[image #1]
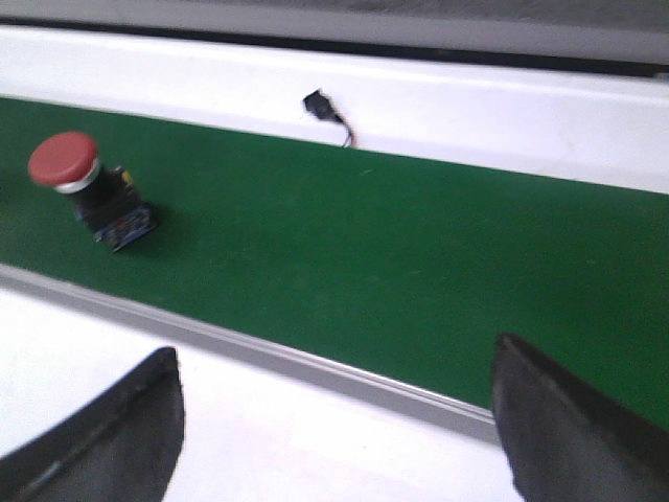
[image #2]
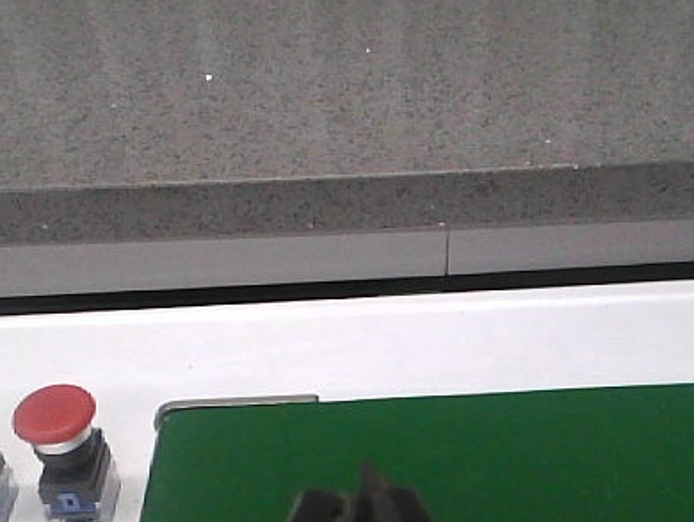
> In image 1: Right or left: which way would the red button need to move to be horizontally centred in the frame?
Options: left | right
right
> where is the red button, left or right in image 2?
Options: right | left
left
